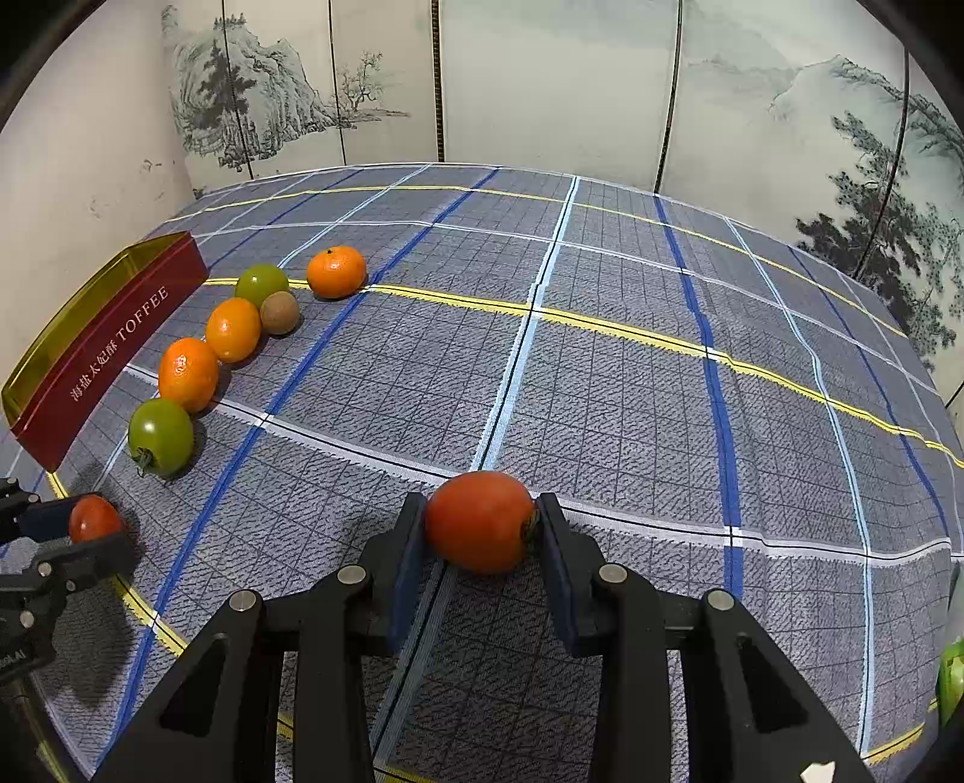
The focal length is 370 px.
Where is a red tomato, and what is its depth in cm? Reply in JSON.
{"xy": [480, 515], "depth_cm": 9.9}
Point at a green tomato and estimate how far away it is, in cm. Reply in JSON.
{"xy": [162, 433], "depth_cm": 11.8}
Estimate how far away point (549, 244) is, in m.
0.261
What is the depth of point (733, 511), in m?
0.121
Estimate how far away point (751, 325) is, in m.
0.203
